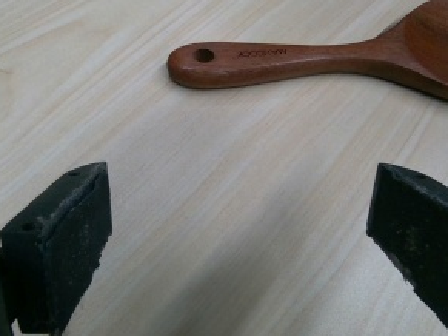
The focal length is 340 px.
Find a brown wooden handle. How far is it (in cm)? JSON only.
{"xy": [207, 63], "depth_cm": 15.9}
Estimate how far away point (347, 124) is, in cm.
16.7
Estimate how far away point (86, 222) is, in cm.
8.0
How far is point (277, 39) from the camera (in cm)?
18.8
